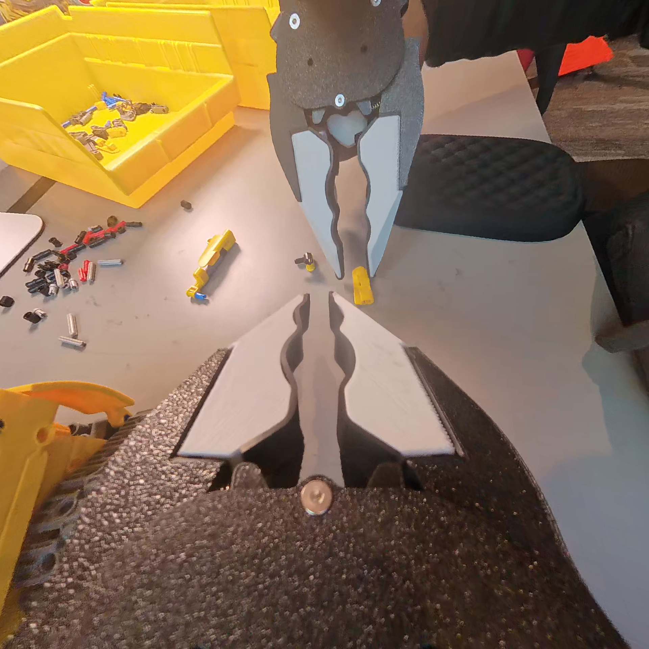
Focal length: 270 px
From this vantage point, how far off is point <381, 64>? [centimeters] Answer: 15.0
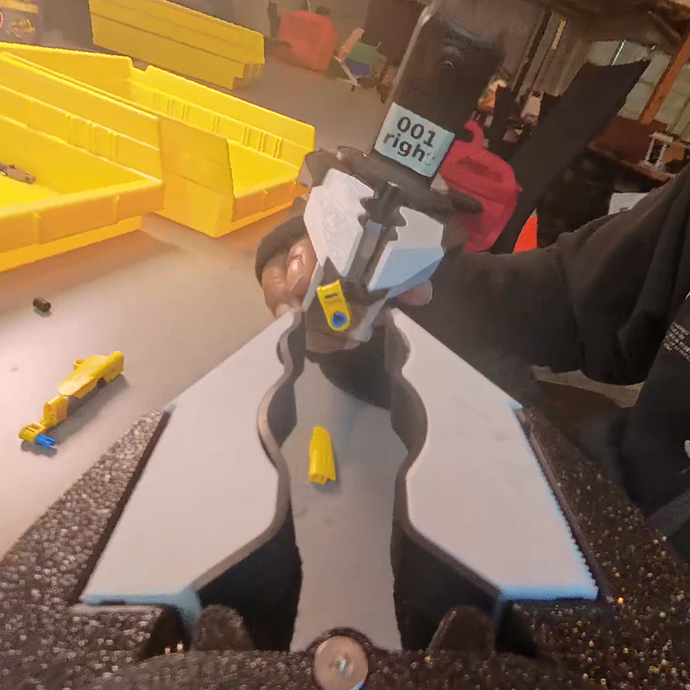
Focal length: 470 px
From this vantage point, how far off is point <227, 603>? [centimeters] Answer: 6.5
